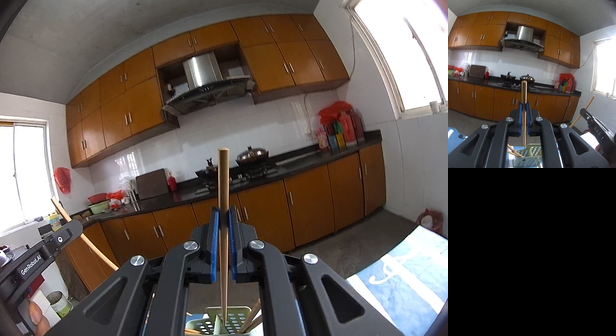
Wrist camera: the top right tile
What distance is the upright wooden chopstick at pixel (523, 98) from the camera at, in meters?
The depth is 0.108 m.

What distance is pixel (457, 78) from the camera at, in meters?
The depth is 1.099 m.

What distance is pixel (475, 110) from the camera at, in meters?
The depth is 1.182 m.

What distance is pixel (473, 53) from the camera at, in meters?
The depth is 1.515 m.

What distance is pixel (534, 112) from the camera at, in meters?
The depth is 0.095 m.

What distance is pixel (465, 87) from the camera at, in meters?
The depth is 1.076 m.

